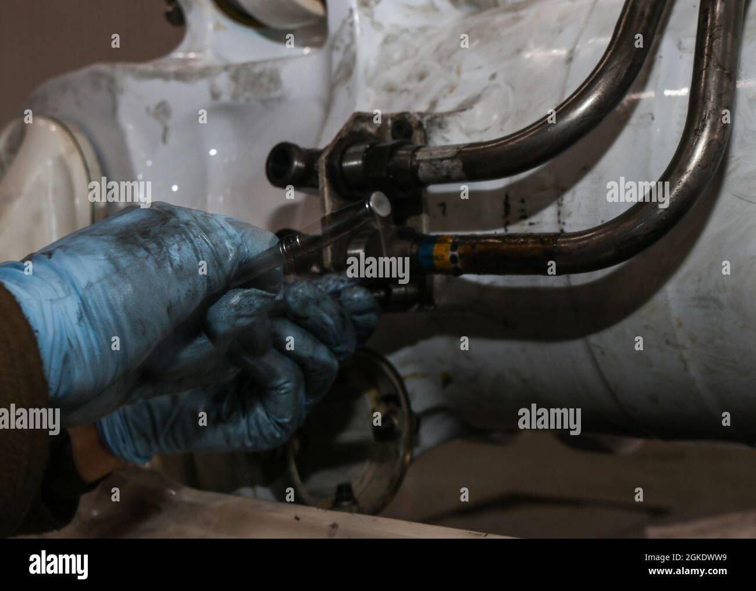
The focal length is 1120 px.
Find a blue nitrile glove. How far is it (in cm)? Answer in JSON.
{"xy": [260, 380], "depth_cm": 57.2}
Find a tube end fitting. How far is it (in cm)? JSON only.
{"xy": [292, 166], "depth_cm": 58.5}
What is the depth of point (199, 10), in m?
0.75
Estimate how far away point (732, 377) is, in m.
0.52
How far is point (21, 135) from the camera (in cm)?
73.6
